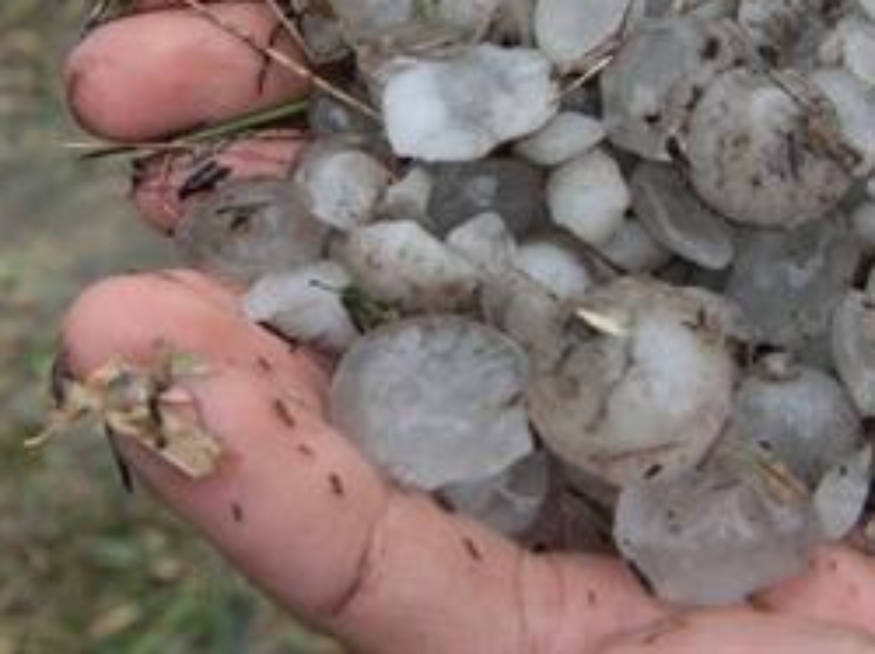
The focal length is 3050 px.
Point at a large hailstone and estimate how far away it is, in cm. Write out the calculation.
Location: (635, 382)
Opposite edges: (568, 459), (708, 295)
Size in pixels = sqrt((708 - 568)^2 + (459 - 295)^2) = 216 px
True size ≈ 2.7 cm
Depth = focal length * true size / size in pixels = 3050 * 2.7 / 216 = 38.1 cm
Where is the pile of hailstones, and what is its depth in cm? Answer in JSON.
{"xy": [694, 173], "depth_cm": 40.4}
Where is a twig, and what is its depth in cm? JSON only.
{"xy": [253, 43], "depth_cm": 43.2}
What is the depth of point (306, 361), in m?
0.399
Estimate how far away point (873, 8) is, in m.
0.426
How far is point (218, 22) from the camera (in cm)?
43.7
